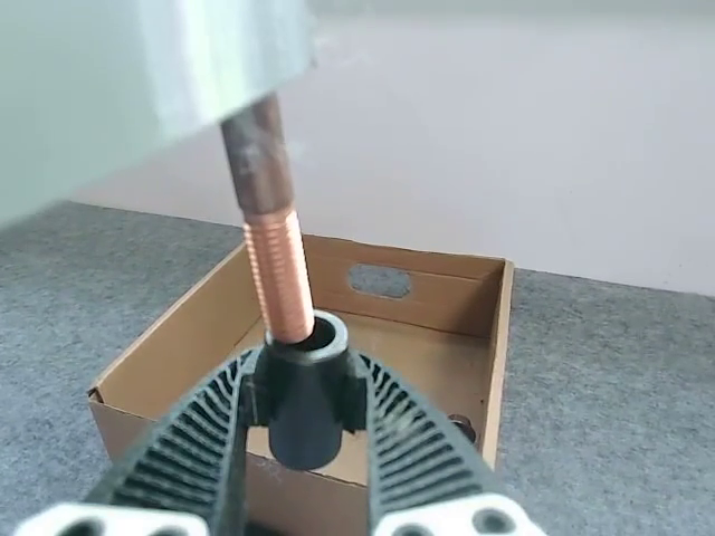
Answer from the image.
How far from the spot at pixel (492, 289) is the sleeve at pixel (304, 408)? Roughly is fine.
26 cm

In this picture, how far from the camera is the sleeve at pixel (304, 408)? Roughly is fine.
11 cm

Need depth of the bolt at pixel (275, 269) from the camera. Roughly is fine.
9 cm

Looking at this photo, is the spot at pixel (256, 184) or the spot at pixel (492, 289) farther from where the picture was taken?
the spot at pixel (492, 289)

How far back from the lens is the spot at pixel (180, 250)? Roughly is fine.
52 cm

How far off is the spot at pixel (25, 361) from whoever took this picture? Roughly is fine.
37 cm

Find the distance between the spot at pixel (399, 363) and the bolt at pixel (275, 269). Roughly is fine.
27 cm

